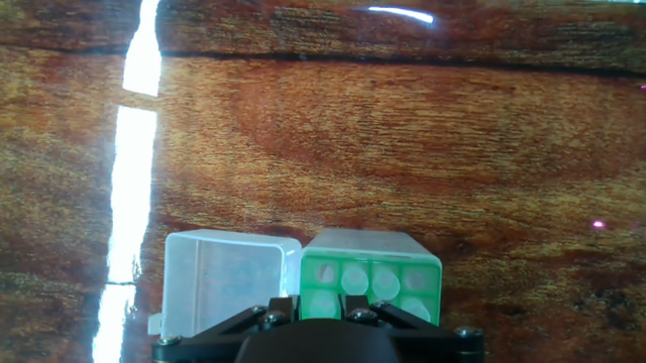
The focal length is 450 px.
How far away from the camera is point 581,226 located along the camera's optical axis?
1.286ft

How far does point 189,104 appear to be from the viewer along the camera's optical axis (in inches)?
16.26

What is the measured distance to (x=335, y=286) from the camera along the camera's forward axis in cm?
27.3

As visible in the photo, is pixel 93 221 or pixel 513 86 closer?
pixel 513 86

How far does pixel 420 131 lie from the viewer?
40.0 cm

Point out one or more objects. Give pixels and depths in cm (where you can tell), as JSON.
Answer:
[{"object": "taller translucent box", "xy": [389, 277], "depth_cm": 26.9}, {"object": "clear lid", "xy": [223, 277]}]

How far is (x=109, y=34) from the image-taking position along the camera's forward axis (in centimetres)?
41.7

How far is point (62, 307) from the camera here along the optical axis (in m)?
0.424

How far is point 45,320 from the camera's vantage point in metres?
0.426

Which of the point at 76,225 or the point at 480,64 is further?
the point at 76,225

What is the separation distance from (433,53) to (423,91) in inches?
1.31

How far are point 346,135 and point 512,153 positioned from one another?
5.66 inches

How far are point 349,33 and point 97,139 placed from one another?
248mm

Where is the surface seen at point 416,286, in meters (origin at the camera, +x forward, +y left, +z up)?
(0.272, -0.054, -0.065)

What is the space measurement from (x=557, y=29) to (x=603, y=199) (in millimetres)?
150

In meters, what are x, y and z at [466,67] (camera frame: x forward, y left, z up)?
(0.396, -0.122, 0.096)

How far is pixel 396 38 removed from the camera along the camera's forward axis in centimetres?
40.0
